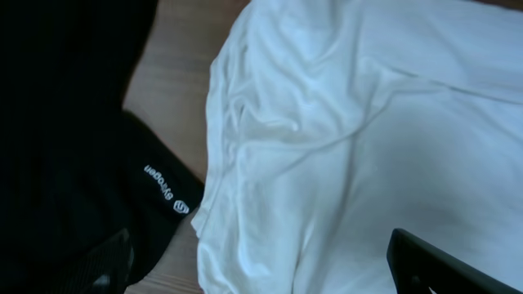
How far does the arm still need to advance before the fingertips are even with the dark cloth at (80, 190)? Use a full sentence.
Moving straight along its axis, the tool tip reaches the level of the dark cloth at (80, 190) after 174 millimeters.
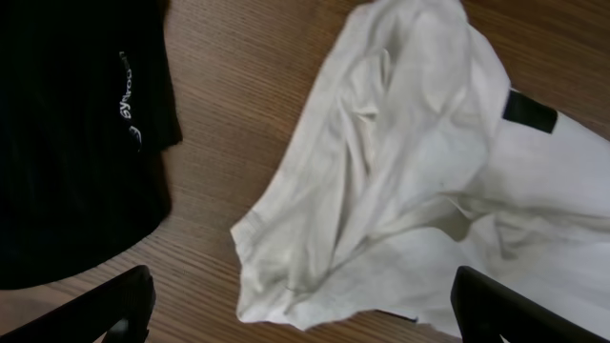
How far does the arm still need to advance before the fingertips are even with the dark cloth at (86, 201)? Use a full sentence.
Moving straight along its axis, the tool tip reaches the level of the dark cloth at (86, 201) after 141 millimeters.
